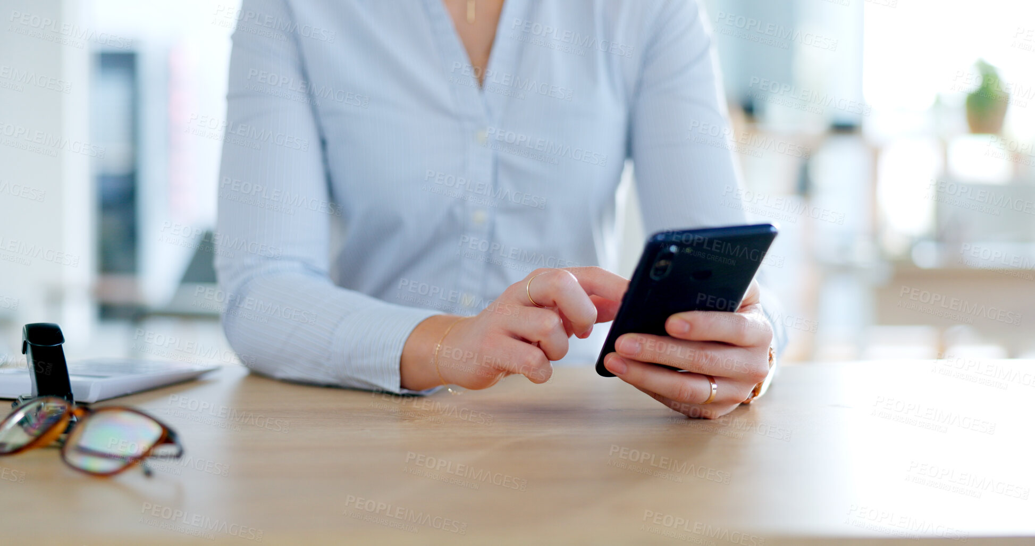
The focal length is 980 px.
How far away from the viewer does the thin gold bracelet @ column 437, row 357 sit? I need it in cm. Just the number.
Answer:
69.8
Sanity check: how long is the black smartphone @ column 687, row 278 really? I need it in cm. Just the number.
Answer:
13.3
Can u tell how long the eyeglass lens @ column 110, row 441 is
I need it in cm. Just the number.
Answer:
5.3
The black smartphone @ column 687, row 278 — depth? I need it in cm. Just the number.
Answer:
58.6
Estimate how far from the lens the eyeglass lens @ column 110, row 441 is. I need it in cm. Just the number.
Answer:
50.5
